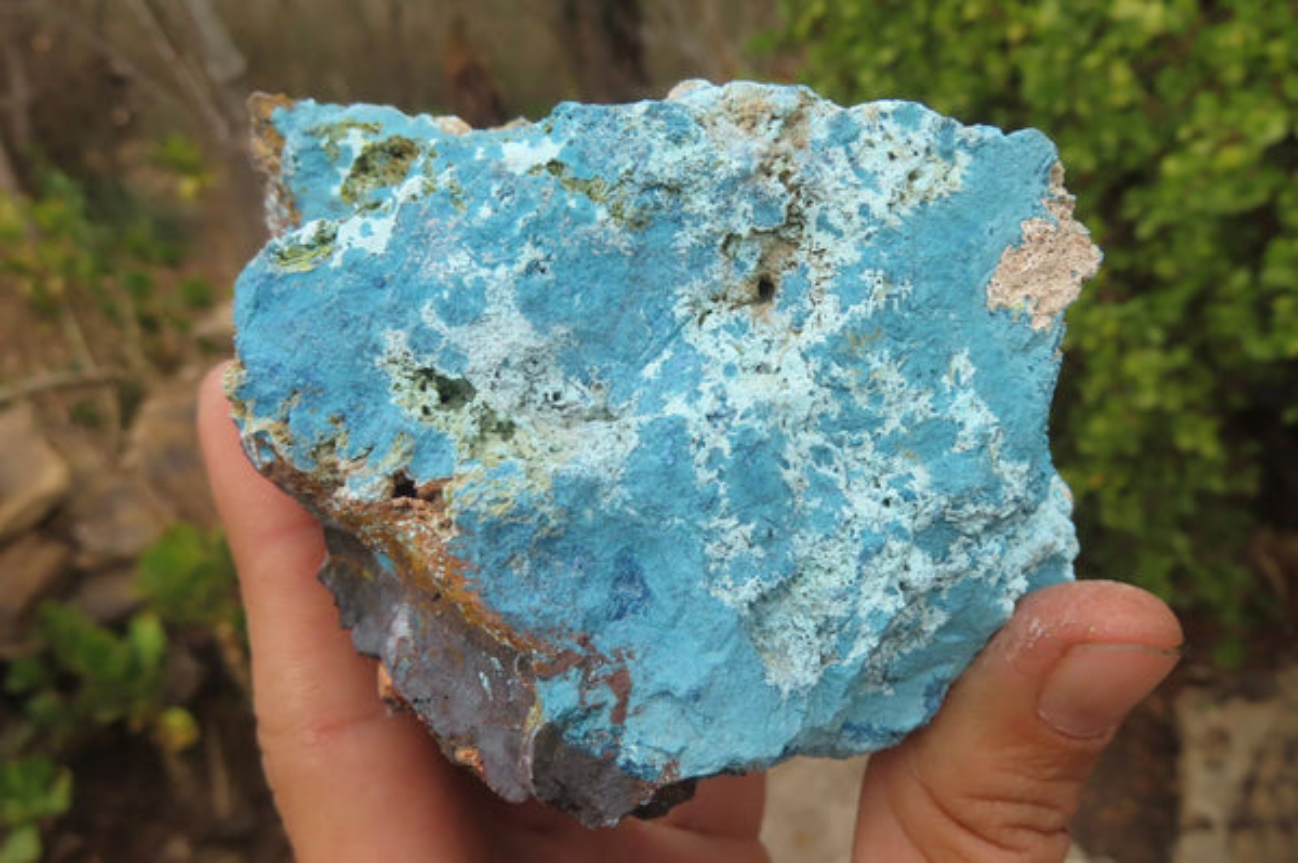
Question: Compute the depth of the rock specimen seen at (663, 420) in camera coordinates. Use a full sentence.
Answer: In camera coordinates, the rock specimen seen at (663, 420) has a depth of 14.7 cm.

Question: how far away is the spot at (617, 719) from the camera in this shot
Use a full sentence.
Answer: The spot at (617, 719) has a depth from the camera of 14.8 cm.

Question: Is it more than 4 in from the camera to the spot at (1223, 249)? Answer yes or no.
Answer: Yes.

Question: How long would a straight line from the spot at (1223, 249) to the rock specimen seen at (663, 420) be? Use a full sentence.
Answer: As the crow flies, the spot at (1223, 249) to the rock specimen seen at (663, 420) is 11.4 cm.

